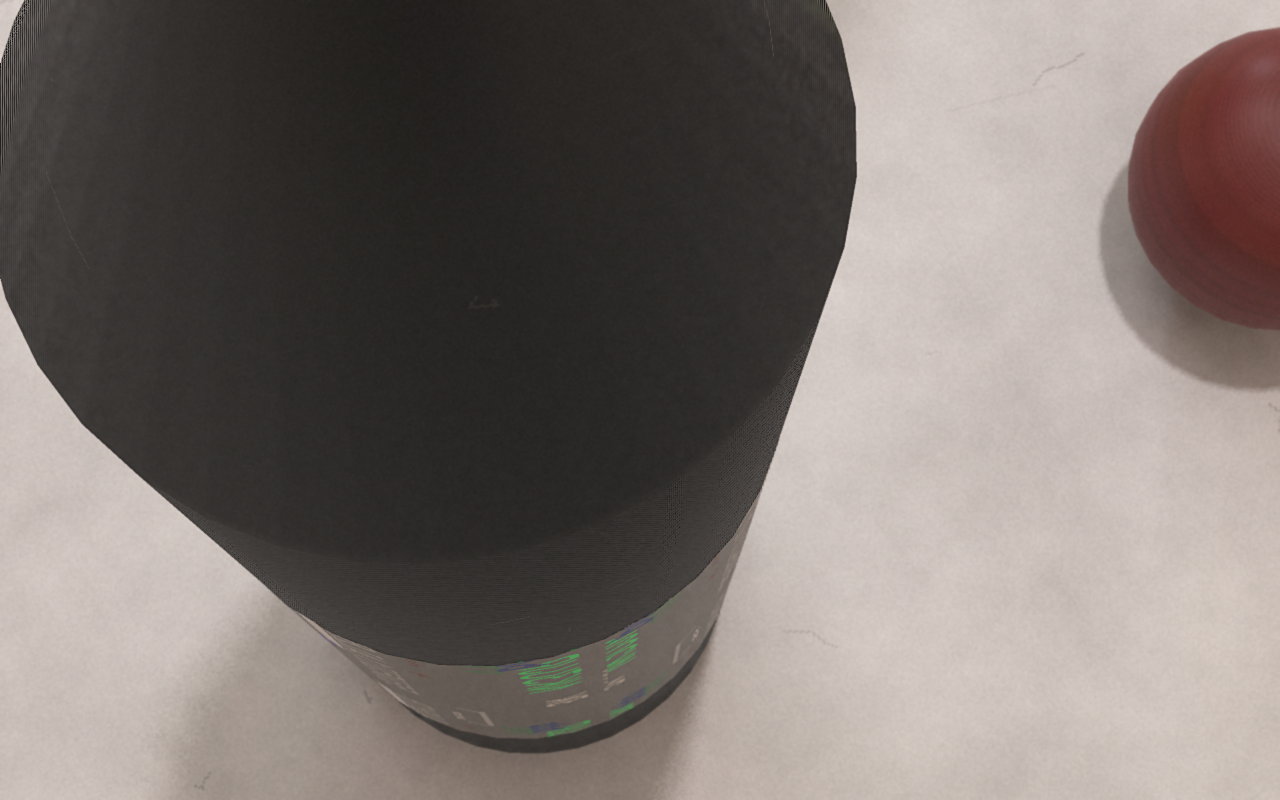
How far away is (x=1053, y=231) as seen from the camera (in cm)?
42.5

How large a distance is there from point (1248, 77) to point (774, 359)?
239 mm

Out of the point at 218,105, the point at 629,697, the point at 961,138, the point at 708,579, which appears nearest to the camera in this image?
the point at 218,105

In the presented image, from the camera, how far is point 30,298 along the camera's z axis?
0.551ft

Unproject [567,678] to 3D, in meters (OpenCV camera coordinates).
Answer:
(-0.011, 0.042, 0.269)

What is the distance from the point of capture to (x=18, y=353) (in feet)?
1.360

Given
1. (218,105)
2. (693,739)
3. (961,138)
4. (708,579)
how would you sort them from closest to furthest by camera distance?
(218,105) → (708,579) → (693,739) → (961,138)

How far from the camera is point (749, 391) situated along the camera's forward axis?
0.556ft

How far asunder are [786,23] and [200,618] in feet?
0.892

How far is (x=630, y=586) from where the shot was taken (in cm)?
21.3

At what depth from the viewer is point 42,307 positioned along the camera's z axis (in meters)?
0.166

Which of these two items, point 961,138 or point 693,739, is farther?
point 961,138

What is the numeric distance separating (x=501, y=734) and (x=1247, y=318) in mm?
185

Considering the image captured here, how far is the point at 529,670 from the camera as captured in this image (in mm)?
251

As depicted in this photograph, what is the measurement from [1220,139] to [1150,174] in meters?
0.019

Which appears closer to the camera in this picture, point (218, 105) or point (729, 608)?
point (218, 105)

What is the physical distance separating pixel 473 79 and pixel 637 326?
32 millimetres

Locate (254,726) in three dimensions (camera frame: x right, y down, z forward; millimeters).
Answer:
(-85, 72, 392)

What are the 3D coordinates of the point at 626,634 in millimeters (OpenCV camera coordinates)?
(-2, 33, 250)

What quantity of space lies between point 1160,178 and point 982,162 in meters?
0.058

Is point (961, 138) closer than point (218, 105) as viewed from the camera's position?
No

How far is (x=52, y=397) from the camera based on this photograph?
412 mm

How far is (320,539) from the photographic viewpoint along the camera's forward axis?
0.543ft
